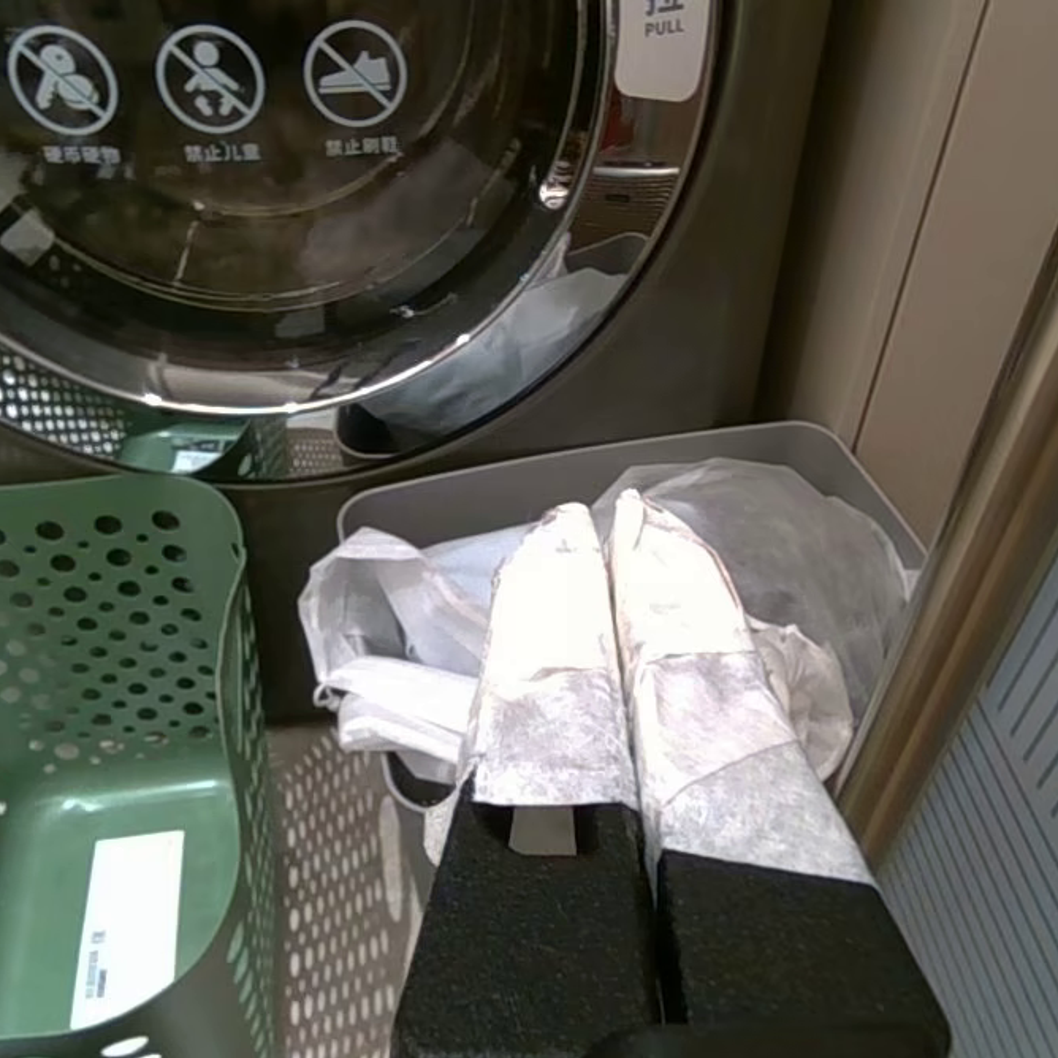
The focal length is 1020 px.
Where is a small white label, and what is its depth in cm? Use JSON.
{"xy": [125, 968], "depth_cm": 75.5}
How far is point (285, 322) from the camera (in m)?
0.625
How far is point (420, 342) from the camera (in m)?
0.641
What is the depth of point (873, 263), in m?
0.638
